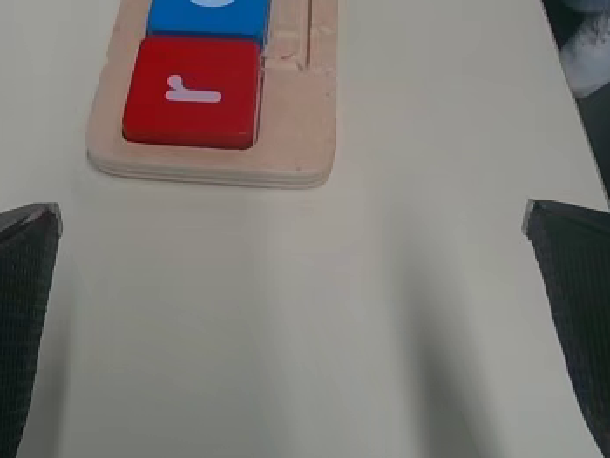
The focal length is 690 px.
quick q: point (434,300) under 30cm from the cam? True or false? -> True
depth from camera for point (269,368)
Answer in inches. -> 5.4in
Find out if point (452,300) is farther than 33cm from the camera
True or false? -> False
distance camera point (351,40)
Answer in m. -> 0.185m
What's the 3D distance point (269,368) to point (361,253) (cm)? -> 3.2cm
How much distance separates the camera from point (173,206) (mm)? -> 155mm
